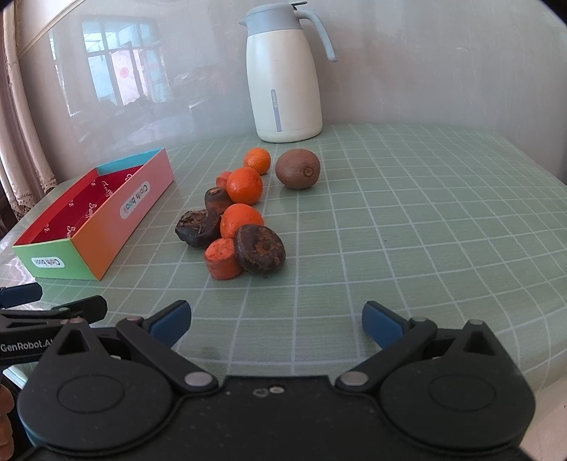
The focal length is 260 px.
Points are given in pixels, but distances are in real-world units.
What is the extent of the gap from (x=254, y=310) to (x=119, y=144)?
0.652 metres

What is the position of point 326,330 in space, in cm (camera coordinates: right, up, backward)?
(2.9, -5.5, -15.3)

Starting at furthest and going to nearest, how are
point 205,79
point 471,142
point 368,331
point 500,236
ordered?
point 205,79 > point 471,142 > point 500,236 > point 368,331

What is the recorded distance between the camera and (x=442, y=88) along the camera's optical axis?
430 mm

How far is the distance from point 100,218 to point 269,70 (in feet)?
1.110

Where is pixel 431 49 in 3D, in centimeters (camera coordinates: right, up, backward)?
(33.0, 41.0, -38.2)

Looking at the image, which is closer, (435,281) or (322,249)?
(435,281)

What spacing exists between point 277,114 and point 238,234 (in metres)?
0.304

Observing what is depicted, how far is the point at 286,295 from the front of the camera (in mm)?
182

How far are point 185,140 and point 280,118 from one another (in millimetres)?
278

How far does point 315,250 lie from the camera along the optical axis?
0.217 meters

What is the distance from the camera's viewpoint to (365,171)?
319 millimetres

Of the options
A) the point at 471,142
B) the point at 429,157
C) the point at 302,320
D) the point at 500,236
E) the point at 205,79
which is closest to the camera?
the point at 302,320

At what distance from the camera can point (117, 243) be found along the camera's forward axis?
0.844 ft

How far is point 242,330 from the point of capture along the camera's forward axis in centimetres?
16.2

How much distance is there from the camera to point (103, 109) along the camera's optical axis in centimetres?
52.0

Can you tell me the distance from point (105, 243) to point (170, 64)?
0.460 m

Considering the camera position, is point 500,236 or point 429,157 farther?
point 429,157

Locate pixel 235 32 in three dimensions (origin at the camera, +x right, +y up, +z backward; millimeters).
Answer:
(-89, 431, -415)

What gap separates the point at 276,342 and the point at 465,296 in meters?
0.135

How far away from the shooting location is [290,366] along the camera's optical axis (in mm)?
136

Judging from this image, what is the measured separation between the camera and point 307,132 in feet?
1.421

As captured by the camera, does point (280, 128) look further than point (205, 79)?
No
